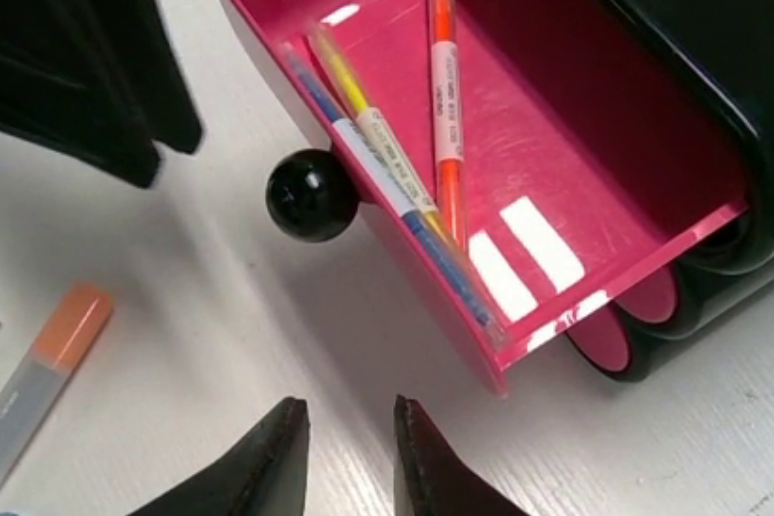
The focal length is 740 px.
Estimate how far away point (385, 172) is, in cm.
23.3
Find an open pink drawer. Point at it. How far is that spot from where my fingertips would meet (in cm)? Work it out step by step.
Where the fingertips would meet: pixel (349, 417), depth ≈ 14.9 cm
Open pink drawer: pixel (532, 136), depth ≈ 26.0 cm
Ahead = object depth - fingertip depth = 26.0 - 14.9 = 11.1 cm
Right of the fingertips ≈ 6.0 cm
Down from the fingertips ≈ -8.7 cm
Total distance = √(ahead² + right² + down²) = √(11.1² + 6.0² + (-8.7)²) = 15.3 cm
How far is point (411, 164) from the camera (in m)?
0.244
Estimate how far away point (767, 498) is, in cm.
34.2
